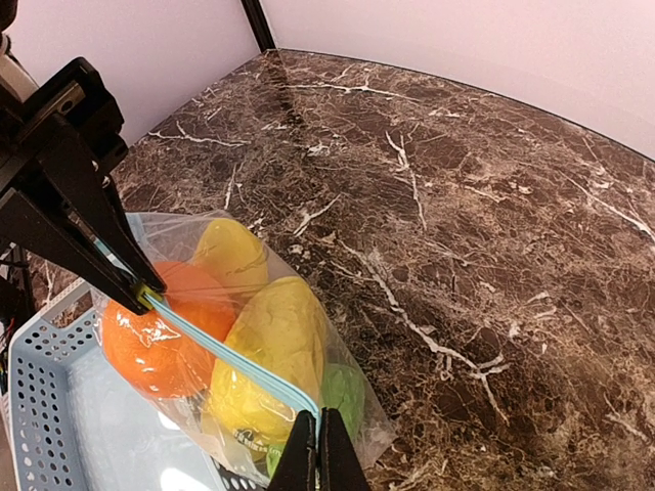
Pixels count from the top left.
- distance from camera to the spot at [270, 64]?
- 0.675 m
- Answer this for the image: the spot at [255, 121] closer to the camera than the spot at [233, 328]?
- nope
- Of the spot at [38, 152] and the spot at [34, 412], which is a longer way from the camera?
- the spot at [34, 412]
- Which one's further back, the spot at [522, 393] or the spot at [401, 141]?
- the spot at [401, 141]
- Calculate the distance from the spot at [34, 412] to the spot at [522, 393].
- 0.454 m
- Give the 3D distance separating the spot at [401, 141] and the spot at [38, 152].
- 0.396 m
